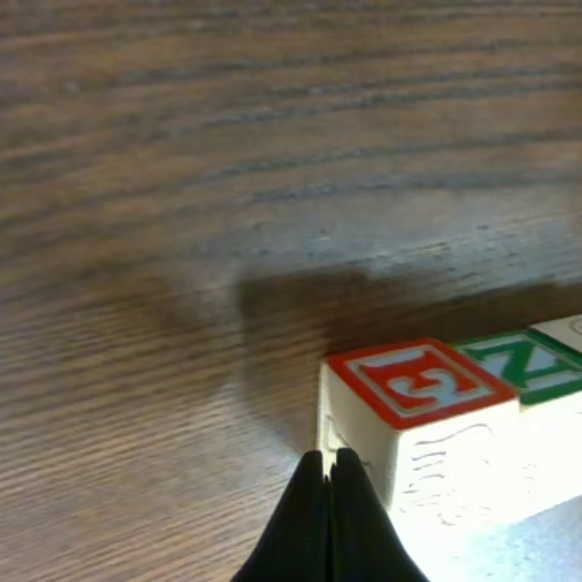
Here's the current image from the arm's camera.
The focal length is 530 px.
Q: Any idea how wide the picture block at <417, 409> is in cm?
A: Roughly 4.0 centimeters.
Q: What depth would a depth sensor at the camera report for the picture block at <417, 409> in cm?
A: Roughly 9.5 centimeters.
